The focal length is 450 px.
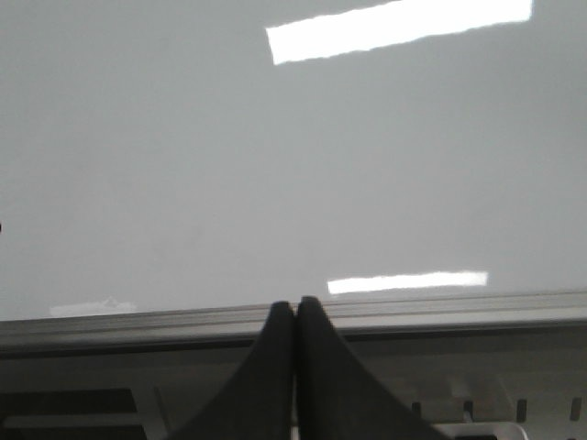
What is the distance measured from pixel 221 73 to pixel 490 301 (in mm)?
240

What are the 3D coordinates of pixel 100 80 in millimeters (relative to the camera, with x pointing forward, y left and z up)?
(346, 151, 100)

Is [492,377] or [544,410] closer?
[492,377]

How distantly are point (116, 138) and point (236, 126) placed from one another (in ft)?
0.30

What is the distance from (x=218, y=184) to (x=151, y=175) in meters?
0.05

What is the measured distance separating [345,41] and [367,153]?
8.3 cm

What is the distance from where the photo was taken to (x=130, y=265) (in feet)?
1.04

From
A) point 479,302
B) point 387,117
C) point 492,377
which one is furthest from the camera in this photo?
point 492,377

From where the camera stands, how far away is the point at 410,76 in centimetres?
30.7

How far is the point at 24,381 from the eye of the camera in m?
0.36

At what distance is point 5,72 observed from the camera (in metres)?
0.36

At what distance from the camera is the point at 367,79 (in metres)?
0.31

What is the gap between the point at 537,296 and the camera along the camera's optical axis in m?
0.28

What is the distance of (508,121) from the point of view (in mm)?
293

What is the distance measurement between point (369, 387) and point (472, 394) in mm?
323

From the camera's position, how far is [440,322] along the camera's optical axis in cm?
27.7

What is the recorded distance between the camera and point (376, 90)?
0.31m

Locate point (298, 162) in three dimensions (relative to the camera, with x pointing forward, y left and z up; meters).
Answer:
(0.310, -0.001, 0.033)

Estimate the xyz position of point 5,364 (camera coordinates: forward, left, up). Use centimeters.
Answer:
(33.3, 21.5, -11.3)

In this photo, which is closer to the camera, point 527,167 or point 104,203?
point 527,167

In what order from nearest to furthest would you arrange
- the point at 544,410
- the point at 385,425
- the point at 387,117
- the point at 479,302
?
the point at 385,425, the point at 479,302, the point at 387,117, the point at 544,410

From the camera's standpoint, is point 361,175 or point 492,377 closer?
point 361,175

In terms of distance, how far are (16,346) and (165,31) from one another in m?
0.25
